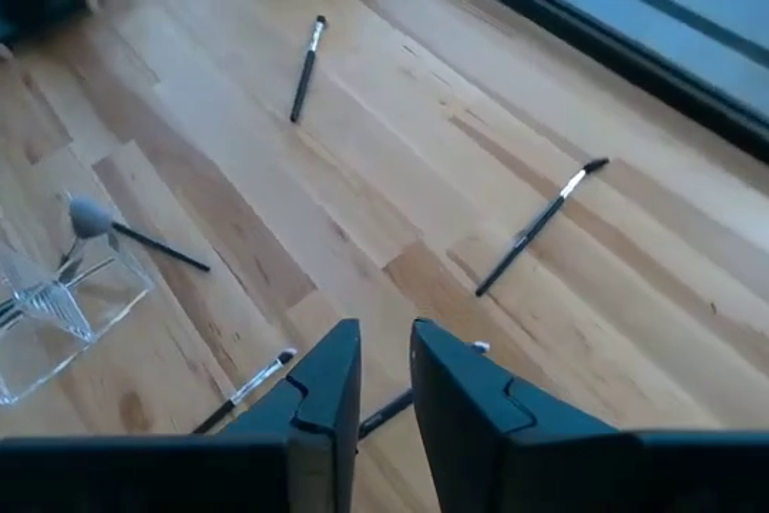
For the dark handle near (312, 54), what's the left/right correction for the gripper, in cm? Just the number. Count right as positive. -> -5
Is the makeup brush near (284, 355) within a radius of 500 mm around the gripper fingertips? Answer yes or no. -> Yes
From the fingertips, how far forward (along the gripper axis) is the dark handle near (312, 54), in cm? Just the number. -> 38
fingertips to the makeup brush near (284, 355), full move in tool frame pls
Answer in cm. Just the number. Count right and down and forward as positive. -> (-6, 12, 18)
